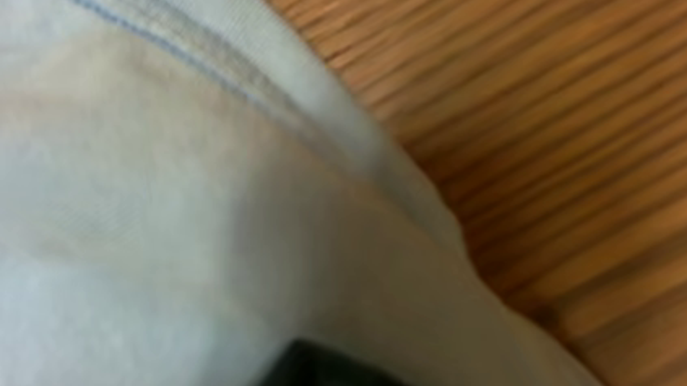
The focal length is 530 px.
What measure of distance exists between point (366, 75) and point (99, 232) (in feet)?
0.20

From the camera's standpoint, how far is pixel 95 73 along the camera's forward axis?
10.2cm

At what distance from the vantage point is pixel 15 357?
0.356 ft

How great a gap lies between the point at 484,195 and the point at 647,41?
0.04 metres

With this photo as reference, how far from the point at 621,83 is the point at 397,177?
43 millimetres

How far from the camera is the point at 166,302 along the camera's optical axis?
0.10m

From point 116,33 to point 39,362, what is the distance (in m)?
0.07

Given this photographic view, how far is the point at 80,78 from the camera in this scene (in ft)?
0.34

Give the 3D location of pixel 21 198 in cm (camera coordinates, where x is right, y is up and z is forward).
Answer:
(-6.4, -0.1, 10.4)

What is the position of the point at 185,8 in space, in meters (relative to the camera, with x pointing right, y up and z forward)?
(-0.030, 0.035, 0.099)

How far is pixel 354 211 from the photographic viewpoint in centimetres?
9.6

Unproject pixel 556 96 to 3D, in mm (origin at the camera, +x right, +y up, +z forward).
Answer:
(39, 18, 94)

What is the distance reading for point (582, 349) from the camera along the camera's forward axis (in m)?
0.10

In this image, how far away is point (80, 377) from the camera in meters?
0.11

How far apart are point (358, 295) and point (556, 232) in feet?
0.12

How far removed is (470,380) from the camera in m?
0.09

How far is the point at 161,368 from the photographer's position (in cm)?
10.4

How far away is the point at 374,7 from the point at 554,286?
0.200 ft
